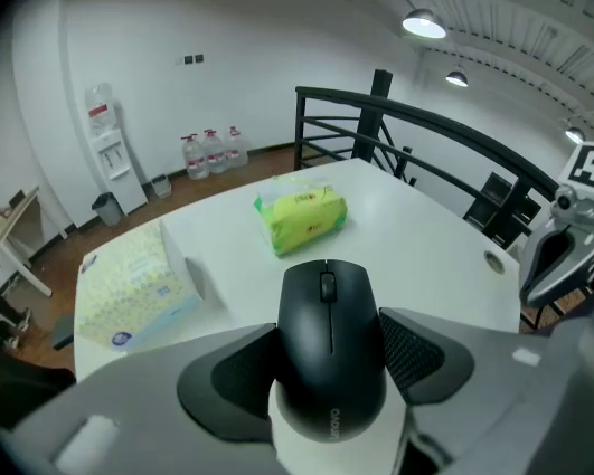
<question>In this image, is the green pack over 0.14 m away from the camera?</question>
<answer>Yep</answer>
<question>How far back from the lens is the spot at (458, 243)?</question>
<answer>0.267 m</answer>
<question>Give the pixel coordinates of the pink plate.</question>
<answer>I can't spot any pink plate.</answer>
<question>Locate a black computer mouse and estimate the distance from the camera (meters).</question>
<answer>(330, 317), 0.094 m</answer>
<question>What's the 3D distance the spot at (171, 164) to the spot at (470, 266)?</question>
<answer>2.682 m</answer>
